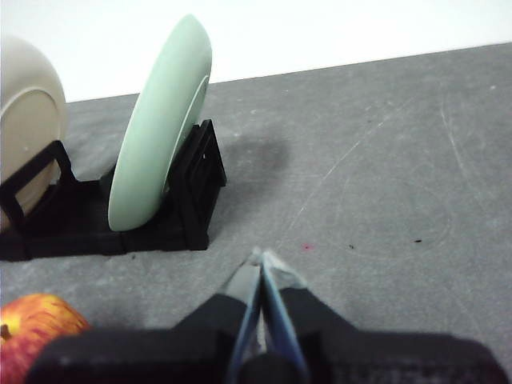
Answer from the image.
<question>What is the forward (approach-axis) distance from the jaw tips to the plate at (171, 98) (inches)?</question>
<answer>I'd say 5.3 in.</answer>
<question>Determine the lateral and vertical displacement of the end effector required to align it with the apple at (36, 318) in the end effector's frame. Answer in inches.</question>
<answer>It's 4.9 in to the left and 2.6 in down.</answer>
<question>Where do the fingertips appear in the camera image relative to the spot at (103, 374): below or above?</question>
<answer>In the camera image, the fingertips are above the spot at (103, 374).</answer>
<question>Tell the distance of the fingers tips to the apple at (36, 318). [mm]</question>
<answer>Roughly 149 mm.</answer>
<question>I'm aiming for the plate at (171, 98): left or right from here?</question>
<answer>Left, as far as I can tell.</answer>
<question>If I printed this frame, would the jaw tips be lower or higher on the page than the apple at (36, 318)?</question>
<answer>The jaw tips are higher in the frame.</answer>
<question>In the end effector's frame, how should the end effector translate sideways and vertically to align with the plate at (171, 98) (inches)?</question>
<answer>To line the gripper up with the plate at (171, 98) in its own frame, it should move 2.4 in to the left and 1.7 in up.</answer>
